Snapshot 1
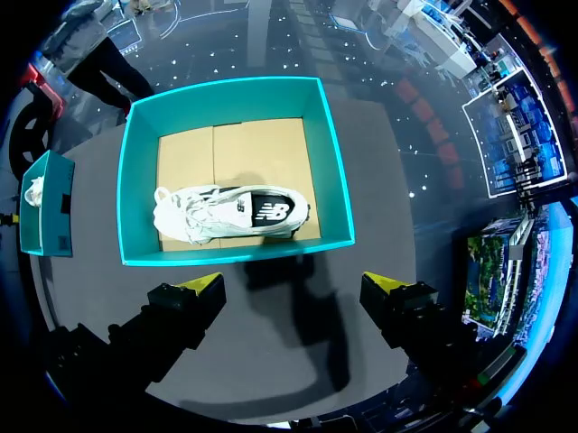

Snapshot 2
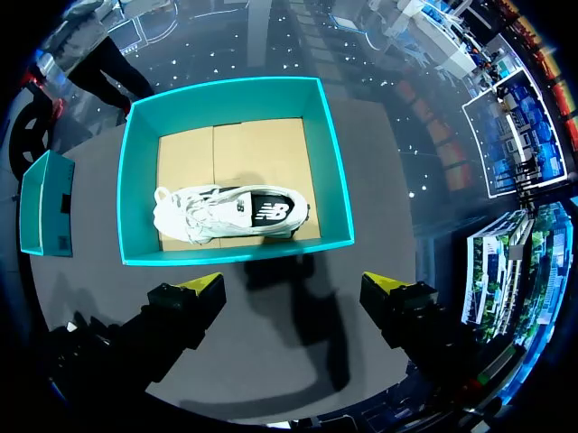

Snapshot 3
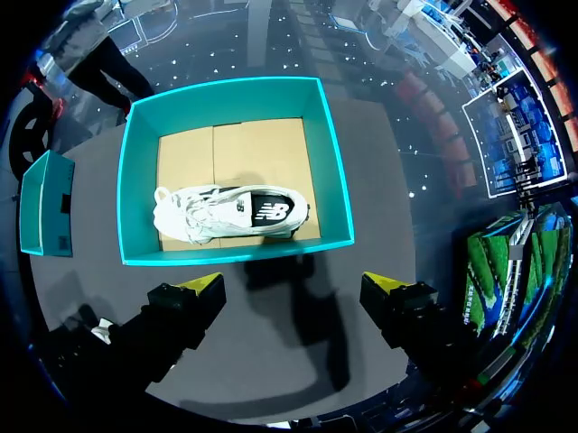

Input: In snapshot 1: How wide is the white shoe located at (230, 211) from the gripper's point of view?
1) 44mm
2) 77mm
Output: 2
